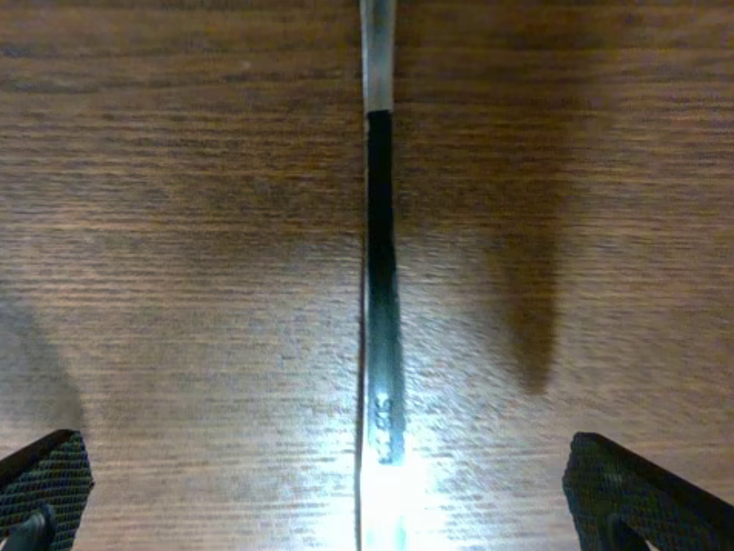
The distance between the lens and the surface at (702, 134) is 93 mm.
In this image, the depth of the surface at (697, 517) is roughly 66 mm.
Along the camera's viewing axis, the surface at (370, 162) is 86 mm out.
The estimated depth of the surface at (687, 485) from the camera is 75 mm.
